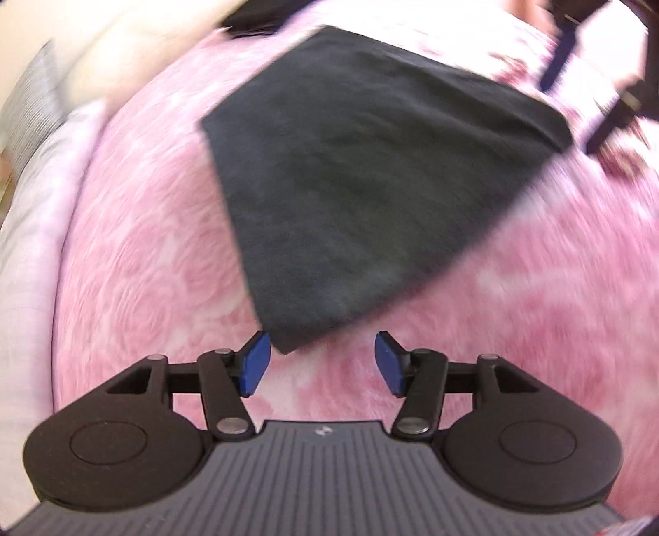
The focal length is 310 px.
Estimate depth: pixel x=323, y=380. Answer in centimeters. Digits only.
20.4
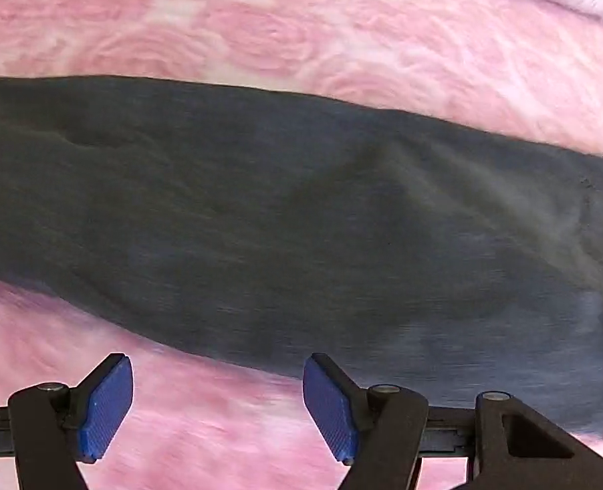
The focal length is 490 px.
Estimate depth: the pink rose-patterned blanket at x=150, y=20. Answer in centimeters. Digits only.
44.6
